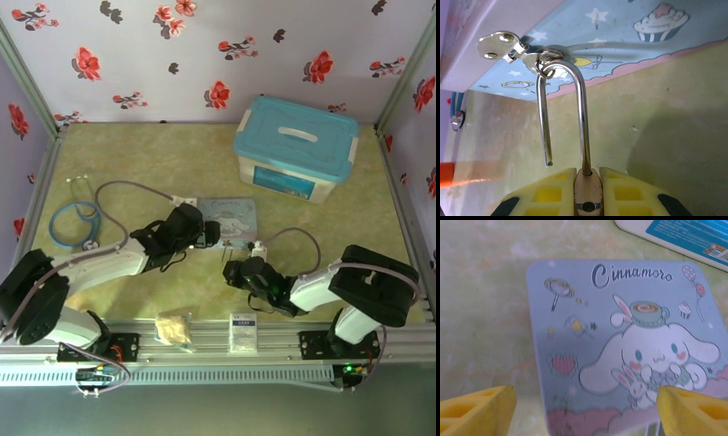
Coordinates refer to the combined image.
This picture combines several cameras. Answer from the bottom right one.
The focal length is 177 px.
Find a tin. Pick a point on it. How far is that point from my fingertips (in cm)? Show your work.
Where the fingertips would meet: pixel (586, 383), depth: about 9.5 cm
Tin: pixel (620, 332), depth: about 13.3 cm
Forward = object depth - fingertip depth = 13.3 - 9.5 = 3.8 cm
Right of the fingertips: about 2.6 cm
Down from the fingertips: about -2.6 cm
Distance = sqrt(forward^2 + right^2 + down^2) = sqrt(3.8^2 + 2.6^2 + (-2.6)^2) = 5.3 cm
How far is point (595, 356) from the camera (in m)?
0.12
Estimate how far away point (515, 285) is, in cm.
19.9
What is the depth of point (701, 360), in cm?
14.8
